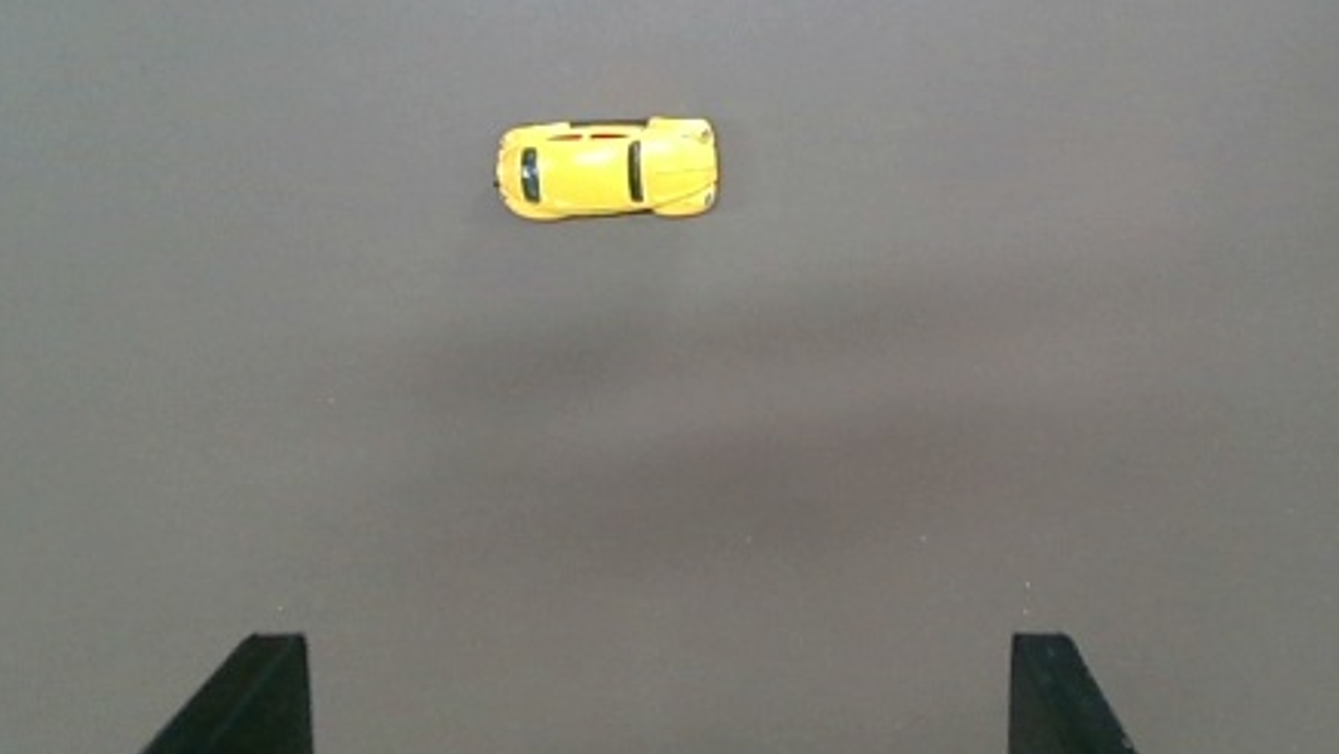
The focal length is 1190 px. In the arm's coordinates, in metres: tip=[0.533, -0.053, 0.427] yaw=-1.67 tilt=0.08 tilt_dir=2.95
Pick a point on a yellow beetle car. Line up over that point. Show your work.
Yellow beetle car: at (583, 167)
Where the gripper would land: (724, 185)
Offset right in the picture ≈ -0.065 m
Offset up in the picture ≈ 0.015 m
Picture right, in the arm's axes = (cos(yaw), sin(yaw)) = (cos(-1.67), sin(-1.67)) = (-0.099, -0.995)
Picture up, in the arm's axes = (-sin(yaw), cos(yaw)) = (0.995, -0.099)
Move = offset right · picture right + offset up · picture up = -0.065 · (-0.099, -0.995) + 0.015 · (0.995, -0.099) = (0.021, 0.063) m
Goal = tip + move = (0.533, -0.053) + (0.021, 0.063) = (0.554, 0.010) m
Length of the move = √(0.021² + 0.063²) = 0.066 m
Already lined up (within 0.02 m)? 0.066 ≥ 0.02, so no
